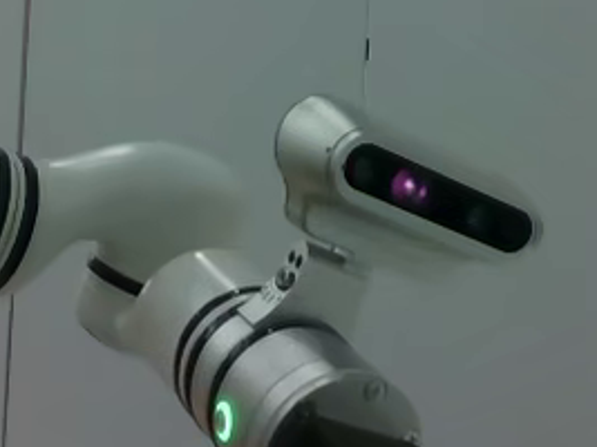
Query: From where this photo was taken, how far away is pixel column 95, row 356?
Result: Maybe 1422 millimetres.
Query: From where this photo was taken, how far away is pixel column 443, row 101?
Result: Maybe 1355 millimetres.
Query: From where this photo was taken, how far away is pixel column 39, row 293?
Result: Maybe 1422 millimetres.
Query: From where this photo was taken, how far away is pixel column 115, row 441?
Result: Maybe 1431 millimetres.
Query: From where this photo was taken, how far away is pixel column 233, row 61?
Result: Maybe 1377 millimetres.
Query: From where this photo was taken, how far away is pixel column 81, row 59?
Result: Maybe 1397 millimetres.
